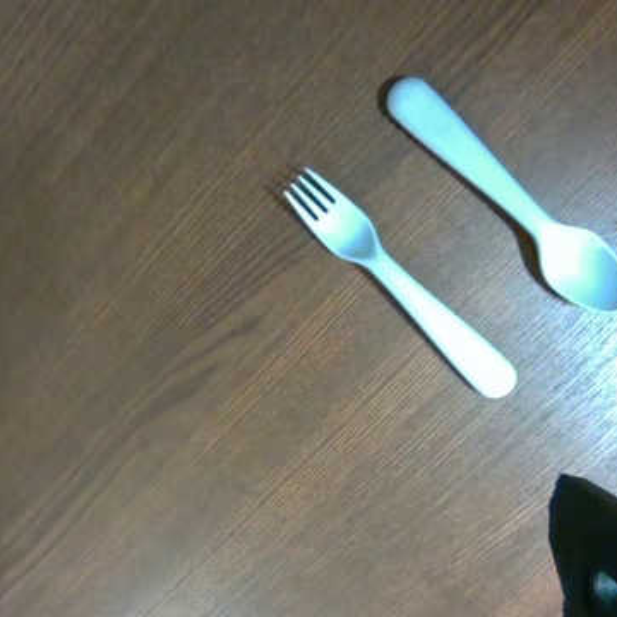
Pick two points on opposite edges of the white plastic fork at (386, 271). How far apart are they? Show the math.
Real size ≈ 16.1 cm
Opposite edges: (294, 179), (508, 393)
Size in pixels = √((508 − 294)² + (393 − 179)²) = 303 px
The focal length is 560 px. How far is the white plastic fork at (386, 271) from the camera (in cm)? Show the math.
Depth = focal length × real size / size in pixels = 560 × 16.1 / 303 = 29.8 cm
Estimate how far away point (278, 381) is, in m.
0.31
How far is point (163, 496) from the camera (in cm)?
32.9
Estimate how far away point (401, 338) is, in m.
0.30
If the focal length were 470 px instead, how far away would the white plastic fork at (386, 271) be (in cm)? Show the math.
Depth = focal length × real size / size in pixels = 470 × 16.1 / 303 = 25.0 cm
